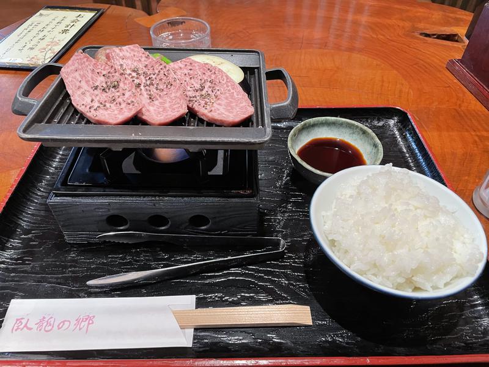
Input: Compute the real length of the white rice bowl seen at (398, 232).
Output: 13.3 centimetres
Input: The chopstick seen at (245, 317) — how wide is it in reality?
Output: 1.4 centimetres
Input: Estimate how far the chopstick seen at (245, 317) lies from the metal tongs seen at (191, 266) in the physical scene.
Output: 5.8 centimetres
